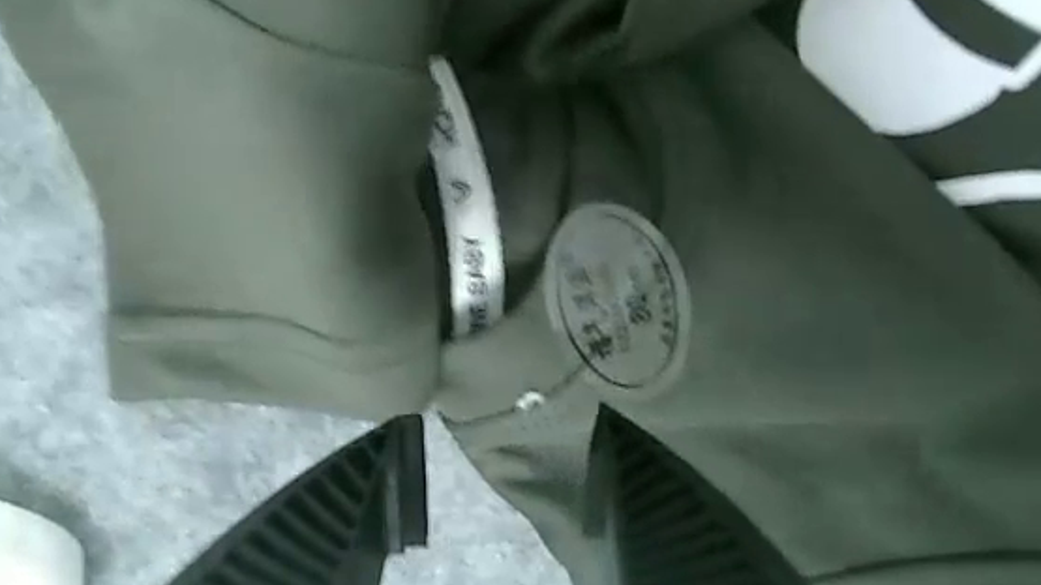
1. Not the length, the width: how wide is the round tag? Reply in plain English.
The width across the round tag works out to 3.4 cm.
